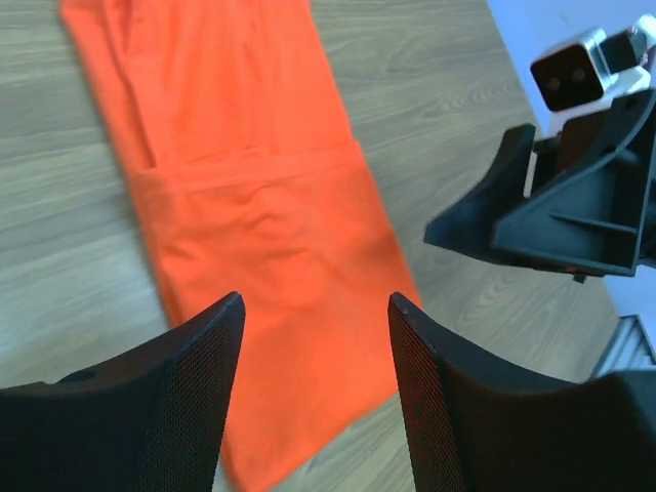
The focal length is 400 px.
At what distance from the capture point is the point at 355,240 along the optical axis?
33.7 cm

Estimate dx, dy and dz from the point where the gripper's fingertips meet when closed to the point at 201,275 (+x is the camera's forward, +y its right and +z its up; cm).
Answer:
(8.8, -7.0, 0.4)

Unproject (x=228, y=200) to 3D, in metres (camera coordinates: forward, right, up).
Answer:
(0.252, -0.064, 0.032)

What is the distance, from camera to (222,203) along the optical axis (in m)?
0.249

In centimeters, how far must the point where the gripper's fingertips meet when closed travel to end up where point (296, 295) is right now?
13.2

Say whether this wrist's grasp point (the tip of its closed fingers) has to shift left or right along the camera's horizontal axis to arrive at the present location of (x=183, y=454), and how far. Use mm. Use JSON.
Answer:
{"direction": "left", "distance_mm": 26}

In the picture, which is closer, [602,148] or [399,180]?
[602,148]

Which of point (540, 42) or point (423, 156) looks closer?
point (423, 156)

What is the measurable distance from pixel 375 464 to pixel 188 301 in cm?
19.7

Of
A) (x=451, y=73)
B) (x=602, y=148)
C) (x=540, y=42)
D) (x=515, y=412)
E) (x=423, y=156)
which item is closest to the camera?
(x=515, y=412)

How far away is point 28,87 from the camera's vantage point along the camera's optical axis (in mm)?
226

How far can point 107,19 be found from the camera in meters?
0.241

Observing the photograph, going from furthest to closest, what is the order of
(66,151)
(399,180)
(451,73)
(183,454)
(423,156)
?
(451,73) → (423,156) → (399,180) → (66,151) → (183,454)

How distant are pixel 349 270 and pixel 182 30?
0.205m

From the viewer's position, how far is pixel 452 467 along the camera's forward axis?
71 mm

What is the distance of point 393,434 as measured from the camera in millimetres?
326

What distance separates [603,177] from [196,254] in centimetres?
23.0

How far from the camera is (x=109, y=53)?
24.2 centimetres

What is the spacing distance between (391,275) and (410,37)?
0.296 meters

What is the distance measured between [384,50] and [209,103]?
0.240 metres

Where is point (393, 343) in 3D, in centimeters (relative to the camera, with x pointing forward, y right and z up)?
(13.7, 2.1, -3.2)

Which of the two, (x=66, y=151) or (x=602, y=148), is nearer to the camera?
(x=602, y=148)

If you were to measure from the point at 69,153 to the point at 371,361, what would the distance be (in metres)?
0.248

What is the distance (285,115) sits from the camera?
0.331 meters

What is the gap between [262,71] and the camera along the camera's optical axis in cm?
31.9

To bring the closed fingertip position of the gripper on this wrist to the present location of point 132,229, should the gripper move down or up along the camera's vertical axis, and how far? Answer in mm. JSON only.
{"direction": "up", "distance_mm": 32}

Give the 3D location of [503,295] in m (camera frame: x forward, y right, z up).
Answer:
(0.463, 0.201, -0.052)
